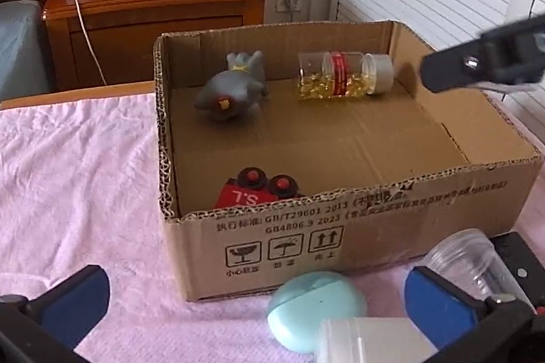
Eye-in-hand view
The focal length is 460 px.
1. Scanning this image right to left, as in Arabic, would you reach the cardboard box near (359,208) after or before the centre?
before
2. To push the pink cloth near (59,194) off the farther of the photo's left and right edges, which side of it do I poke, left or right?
left
